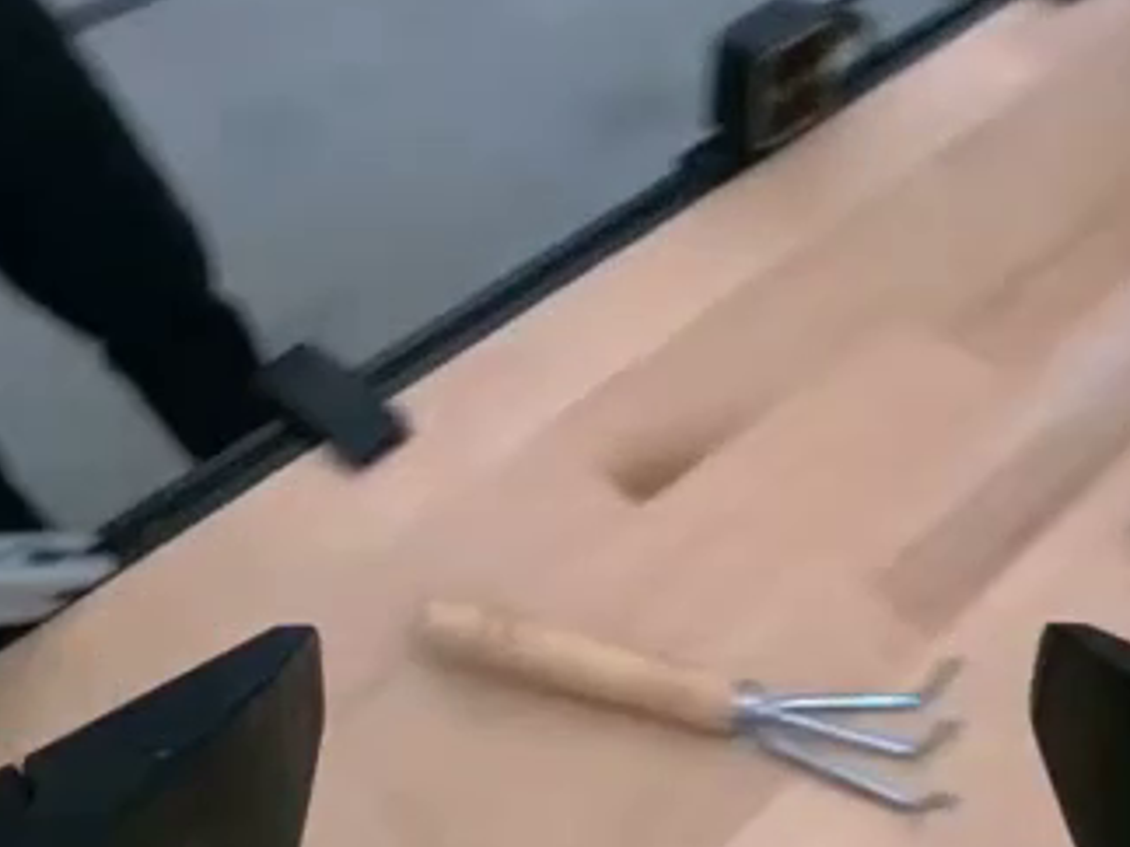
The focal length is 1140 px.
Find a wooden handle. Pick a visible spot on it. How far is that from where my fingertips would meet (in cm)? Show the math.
Where the fingertips would meet: at (671, 670), depth ≈ 10.9 cm
Wooden handle: at (568, 663), depth ≈ 32.3 cm
Forward = object depth - fingertip depth = 32.3 - 10.9 = 21.4 cm
Right of the fingertips ≈ -0.9 cm
Down from the fingertips ≈ 3.4 cm
Straight-line distance = sqrt(forward^2 + right^2 + down^2) = sqrt(21.4^2 + (-0.9)^2 + 3.4^2) = 21.7 cm
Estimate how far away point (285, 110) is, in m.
2.092
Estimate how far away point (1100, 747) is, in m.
0.094
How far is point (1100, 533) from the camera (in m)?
0.358
